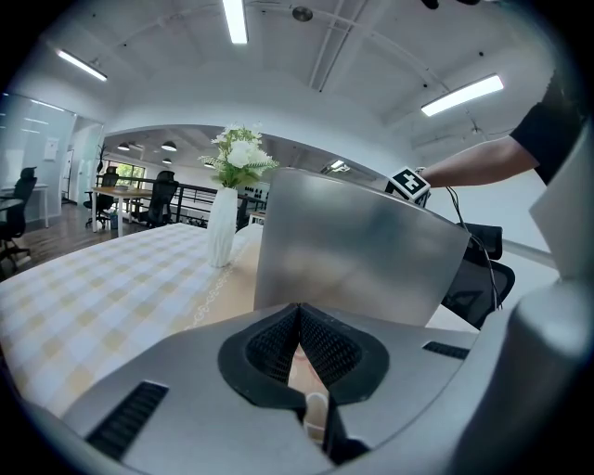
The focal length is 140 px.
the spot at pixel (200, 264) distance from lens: 322 mm.
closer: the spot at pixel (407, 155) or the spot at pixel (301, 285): The spot at pixel (301, 285).
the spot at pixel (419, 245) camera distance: 141 mm.
